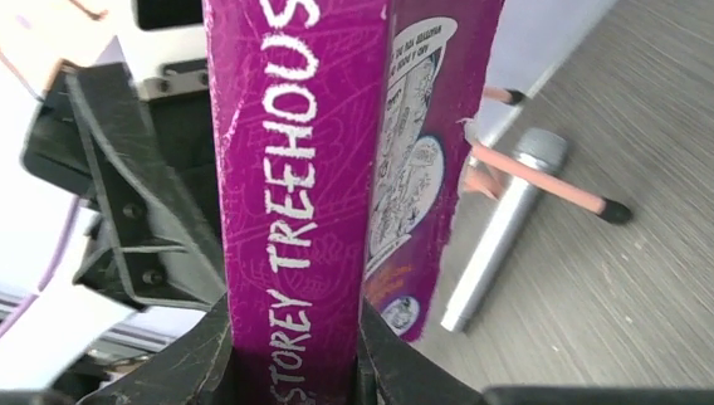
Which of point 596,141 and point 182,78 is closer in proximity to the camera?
point 182,78

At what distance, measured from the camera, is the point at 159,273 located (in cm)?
22.6

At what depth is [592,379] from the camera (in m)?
0.47

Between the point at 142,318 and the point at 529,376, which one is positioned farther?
the point at 142,318

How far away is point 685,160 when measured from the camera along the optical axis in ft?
1.56

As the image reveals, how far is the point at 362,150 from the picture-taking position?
0.266 feet

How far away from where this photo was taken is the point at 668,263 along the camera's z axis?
456 mm

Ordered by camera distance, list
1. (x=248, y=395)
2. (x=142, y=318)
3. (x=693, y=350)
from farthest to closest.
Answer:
1. (x=142, y=318)
2. (x=693, y=350)
3. (x=248, y=395)

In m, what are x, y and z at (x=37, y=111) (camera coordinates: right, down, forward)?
(-0.172, -0.049, 0.279)

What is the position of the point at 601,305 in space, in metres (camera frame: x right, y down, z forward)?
(0.212, 0.090, 0.489)

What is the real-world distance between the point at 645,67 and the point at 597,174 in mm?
109

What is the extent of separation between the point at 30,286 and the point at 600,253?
72.8 cm

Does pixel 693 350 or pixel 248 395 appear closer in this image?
pixel 248 395

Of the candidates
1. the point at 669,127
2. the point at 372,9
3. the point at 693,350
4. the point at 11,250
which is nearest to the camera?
the point at 372,9

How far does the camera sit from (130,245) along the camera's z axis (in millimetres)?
222

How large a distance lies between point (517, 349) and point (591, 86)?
0.928 ft

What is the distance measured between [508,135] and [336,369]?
61.4 cm

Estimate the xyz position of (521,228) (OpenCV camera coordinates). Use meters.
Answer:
(0.174, 0.029, 0.600)

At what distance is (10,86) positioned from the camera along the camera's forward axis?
21.54 inches

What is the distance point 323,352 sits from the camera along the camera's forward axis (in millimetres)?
100

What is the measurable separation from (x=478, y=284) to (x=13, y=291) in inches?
25.50

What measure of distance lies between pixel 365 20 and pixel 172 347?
6.3 centimetres

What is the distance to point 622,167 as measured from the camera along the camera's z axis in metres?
0.53
